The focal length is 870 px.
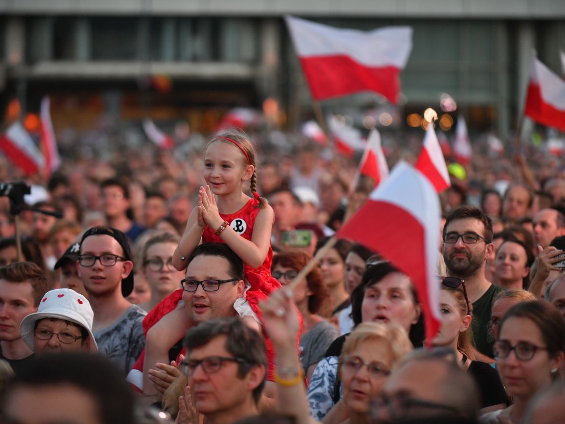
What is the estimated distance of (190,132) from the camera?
2371 inches

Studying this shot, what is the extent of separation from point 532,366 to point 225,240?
184cm

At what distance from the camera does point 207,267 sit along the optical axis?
16.3 feet

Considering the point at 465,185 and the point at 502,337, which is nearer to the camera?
the point at 502,337

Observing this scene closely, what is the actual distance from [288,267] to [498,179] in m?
11.2

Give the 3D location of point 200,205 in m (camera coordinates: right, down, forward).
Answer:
(-0.46, -0.04, 4.88)

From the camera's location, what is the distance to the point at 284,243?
8024 mm

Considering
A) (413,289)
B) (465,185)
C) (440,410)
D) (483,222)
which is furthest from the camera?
(465,185)

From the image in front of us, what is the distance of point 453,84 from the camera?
49.7m

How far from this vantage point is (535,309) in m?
4.02

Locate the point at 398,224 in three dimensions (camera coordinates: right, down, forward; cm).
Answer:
(54, 6, 401)

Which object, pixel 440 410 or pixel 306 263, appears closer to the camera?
pixel 440 410

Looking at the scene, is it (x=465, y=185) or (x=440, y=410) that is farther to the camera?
(x=465, y=185)

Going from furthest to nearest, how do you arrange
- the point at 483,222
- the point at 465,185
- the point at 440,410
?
1. the point at 465,185
2. the point at 483,222
3. the point at 440,410

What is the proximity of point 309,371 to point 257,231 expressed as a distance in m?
1.45

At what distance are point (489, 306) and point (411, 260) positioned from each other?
96.5 inches

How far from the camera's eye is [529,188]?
1086 centimetres

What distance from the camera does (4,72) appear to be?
53112 mm

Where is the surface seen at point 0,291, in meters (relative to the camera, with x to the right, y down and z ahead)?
(-1.91, 0.54, 5.89)

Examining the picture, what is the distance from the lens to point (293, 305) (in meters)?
3.75

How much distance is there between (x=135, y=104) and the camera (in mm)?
62027

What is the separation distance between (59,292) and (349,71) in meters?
7.84

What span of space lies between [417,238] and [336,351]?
1.41 m
